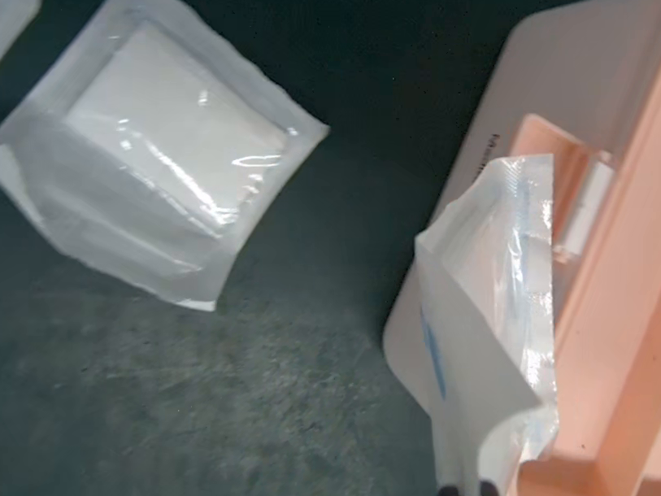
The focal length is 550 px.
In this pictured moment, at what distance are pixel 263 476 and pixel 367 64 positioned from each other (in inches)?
7.96

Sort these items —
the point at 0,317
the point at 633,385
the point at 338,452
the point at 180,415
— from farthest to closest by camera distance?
1. the point at 338,452
2. the point at 180,415
3. the point at 0,317
4. the point at 633,385

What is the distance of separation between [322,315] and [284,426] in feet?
0.184

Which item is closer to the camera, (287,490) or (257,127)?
(257,127)

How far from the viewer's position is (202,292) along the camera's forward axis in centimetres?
26.0

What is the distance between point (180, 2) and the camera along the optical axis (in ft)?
0.811

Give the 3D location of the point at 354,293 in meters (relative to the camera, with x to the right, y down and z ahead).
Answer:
(0.015, 0.022, 0.294)

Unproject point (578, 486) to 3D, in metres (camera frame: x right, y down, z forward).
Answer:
(0.109, 0.099, 0.227)

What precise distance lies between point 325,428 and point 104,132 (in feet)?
0.554

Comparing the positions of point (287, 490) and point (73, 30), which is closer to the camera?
point (73, 30)

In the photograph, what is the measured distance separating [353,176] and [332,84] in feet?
0.143

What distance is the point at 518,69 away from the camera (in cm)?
26.3

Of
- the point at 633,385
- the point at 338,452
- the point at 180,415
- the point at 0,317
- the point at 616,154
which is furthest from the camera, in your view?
the point at 338,452

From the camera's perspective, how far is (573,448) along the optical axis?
226 mm

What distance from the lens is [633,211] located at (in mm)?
207

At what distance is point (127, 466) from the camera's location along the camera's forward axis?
28.1 cm

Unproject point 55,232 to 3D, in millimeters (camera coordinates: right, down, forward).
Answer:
(-103, -7, 249)

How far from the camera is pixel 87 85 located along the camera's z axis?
0.808ft

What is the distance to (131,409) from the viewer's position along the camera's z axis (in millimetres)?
277

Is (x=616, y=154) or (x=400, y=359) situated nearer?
(x=616, y=154)

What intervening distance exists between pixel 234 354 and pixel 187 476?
0.191 feet

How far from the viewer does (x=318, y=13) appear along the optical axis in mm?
262

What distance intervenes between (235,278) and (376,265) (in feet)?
0.227
